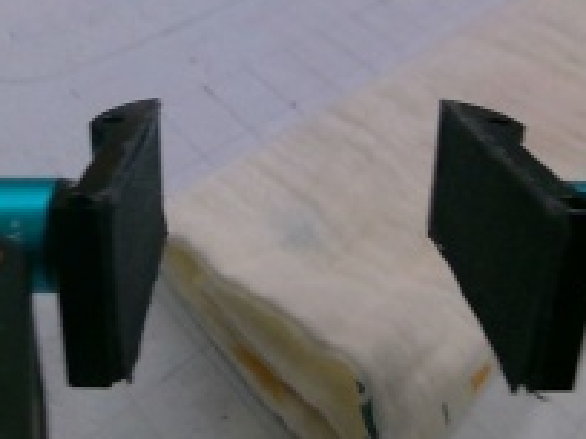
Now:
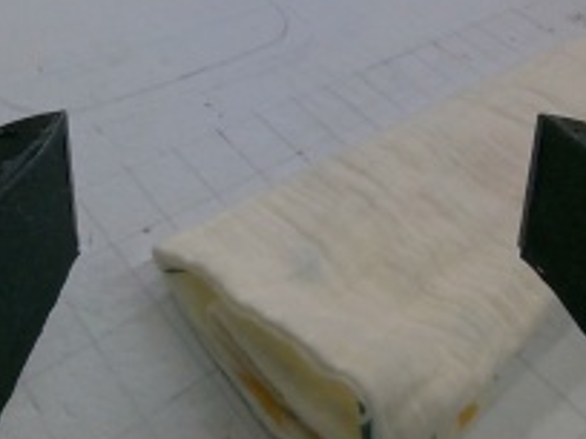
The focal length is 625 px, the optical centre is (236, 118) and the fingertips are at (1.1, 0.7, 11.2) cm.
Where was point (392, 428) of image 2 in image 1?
[394, 406]
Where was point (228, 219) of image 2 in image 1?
[214, 184]
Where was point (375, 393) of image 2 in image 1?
[373, 371]
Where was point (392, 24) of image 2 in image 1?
out of view
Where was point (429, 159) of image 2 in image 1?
[430, 103]
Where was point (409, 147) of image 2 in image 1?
[408, 92]
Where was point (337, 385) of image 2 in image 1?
[333, 364]
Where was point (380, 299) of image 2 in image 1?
[381, 261]
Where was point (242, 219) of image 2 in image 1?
[229, 183]
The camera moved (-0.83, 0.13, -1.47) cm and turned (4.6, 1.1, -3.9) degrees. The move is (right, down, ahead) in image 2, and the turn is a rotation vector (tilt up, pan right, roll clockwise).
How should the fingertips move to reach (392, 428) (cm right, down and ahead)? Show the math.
Same point in image 1: (394, 406)
Lens distortion: small
With the camera's turn undone = (394, 406) rotated by (-4.6, -1.1, 3.9) degrees = (365, 478)
Shift in y = 478 - 428 = 50 px
Pixels from centre = 478 - 118 = 360 px
Depth = (focal length * move down - pixels from centre * move ahead) / shift = (625 * 0.13 - 360 * (-1.47)) / 50 = (81.25 - (-529.2)) / 50 = 610.45 / 50 = 12.2 cm
Right of the camera = (x - centre x) * depth / focal length = (392 - 236) * 12.2 / 625 = 3.0 cm
Down from the camera = (y - centre y) * depth / focal length = (428 - 118) * 12.2 / 625 = 6.1 cm
Offset = (right, down, depth) - fingertips = (3.0, 6.1, 12.2) - (1.1, 0.7, 11.2) = (1.9, 5.4, 1.0) cm
If I closed now, would that point be between the fingertips? no
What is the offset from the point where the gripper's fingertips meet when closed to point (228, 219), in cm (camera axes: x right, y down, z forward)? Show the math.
Same point in image 1: (214, 184)
Lens distortion: small
With the camera's turn undone = (214, 184) rotated by (-4.6, -1.1, 3.9) degrees = (195, 233)
Shift in x = 195 - 228 = -33 px
Pixels from centre = 195 - 236 = -41 px
Depth = (focal length * move right - pixels from centre * move ahead) / shift = (625 * (-0.83) - (-41) * (-1.47)) / (-33) = (-518.75 - 60.27) / (-33) = -579.02 / (-33) = 17.5 cm
Right of the camera = (x - centre x) * depth / focal length = (228 - 236) * 17.5 / 625 = -0.2 cm
Down from the camera = (y - centre y) * depth / focal length = (219 - 118) * 17.5 / 625 = 2.8 cm
Offset = (right, down, depth) - fingertips = (-0.2, 2.8, 17.5) - (1.1, 0.7, 11.2) = (-1.3, 2.1, 6.3) cm
If I closed now, would that point be between the fingertips? no
